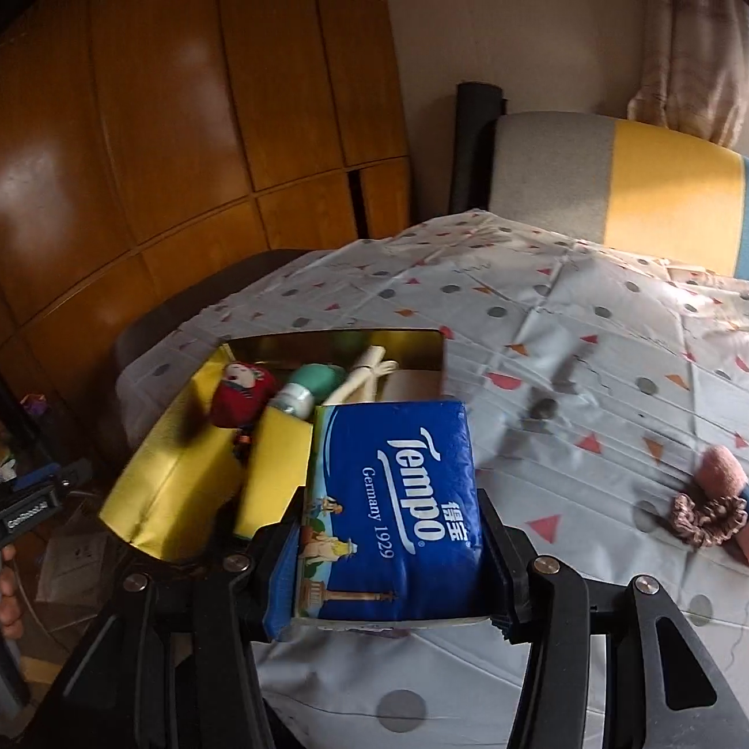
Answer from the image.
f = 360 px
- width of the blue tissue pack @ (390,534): 4.9 centimetres
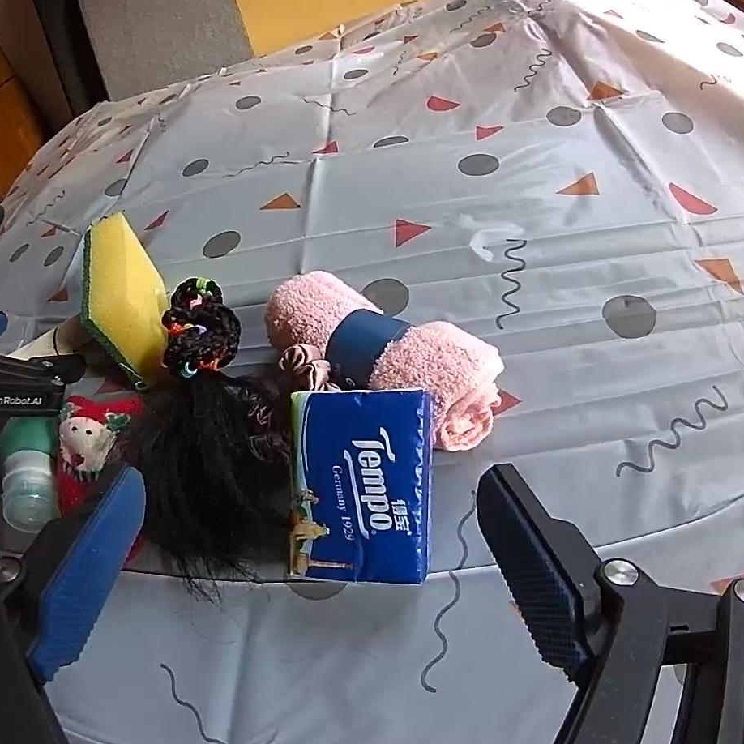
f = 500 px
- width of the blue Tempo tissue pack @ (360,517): 5.1 centimetres
